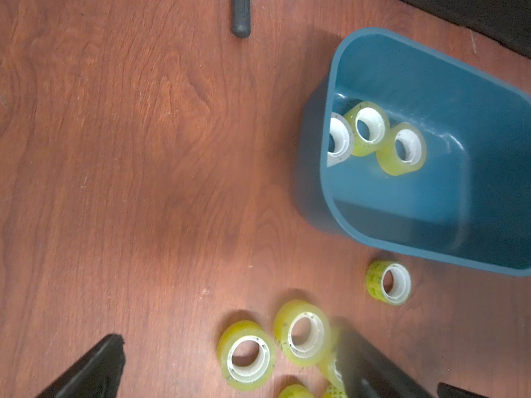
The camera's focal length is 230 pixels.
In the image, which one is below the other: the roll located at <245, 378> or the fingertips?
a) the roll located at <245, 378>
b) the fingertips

a

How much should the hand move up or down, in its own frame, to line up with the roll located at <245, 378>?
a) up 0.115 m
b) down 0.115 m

b

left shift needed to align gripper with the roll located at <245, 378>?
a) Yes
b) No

b

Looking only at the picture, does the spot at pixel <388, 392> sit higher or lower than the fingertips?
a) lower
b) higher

a

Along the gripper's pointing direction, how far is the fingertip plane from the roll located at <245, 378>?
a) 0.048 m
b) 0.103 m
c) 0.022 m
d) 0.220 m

a

